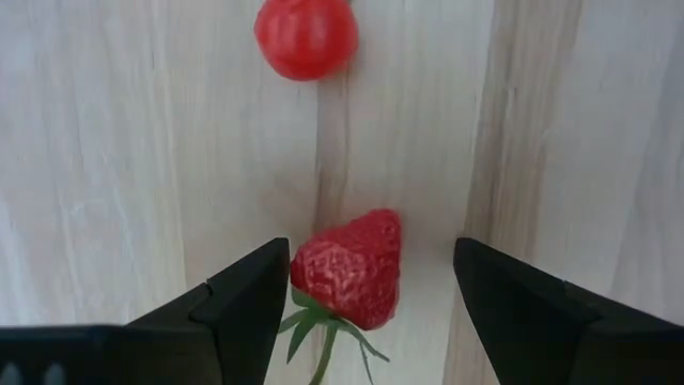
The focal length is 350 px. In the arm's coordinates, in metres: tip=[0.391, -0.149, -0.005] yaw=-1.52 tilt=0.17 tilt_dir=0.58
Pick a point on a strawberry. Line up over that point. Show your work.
Strawberry: pixel (345, 263)
Spot straight below the gripper: (376, 256)
Offset right in the image ≈ -0.007 m
Offset up in the image ≈ 0.008 m (measured parallel to the ground, though from here the point appears below the landing spot)
Image right, in the arm's axes = (cos(yaw), sin(yaw)) = (cos(-1.52), sin(-1.52)) = (0.051, -0.999)
Image up, in the arm's axes = (-sin(yaw), cos(yaw)) = (0.999, 0.051)
Move = offset right × image right + offset up × image up = -0.007 × (0.051, -0.999) + 0.008 × (0.999, 0.051) = (0.008, 0.007) m
Target = tip + move = (0.391, -0.149) + (0.008, 0.007) = (0.399, -0.142) m
Length of the move = √(0.008² + 0.007²) = 0.011 m
Already lined up (within 0.02 m)? 0.011 < 0.02, so yes
